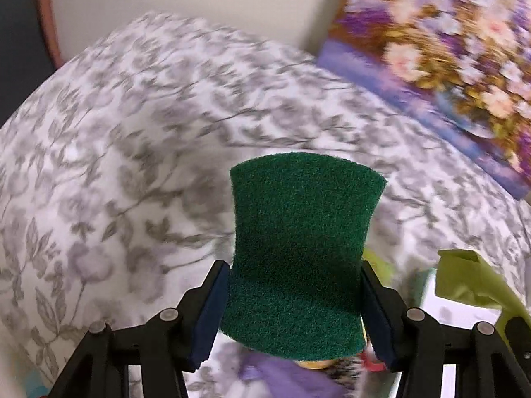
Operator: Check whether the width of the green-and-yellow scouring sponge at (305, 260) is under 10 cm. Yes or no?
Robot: Yes.
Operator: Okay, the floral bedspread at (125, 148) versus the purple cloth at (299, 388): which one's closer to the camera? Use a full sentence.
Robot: When the floral bedspread at (125, 148) and the purple cloth at (299, 388) are compared by distance to the camera, the closer is the purple cloth.
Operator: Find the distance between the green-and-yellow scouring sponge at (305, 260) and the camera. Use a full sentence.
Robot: The range from the camera to the green-and-yellow scouring sponge at (305, 260) is 0.107 m.
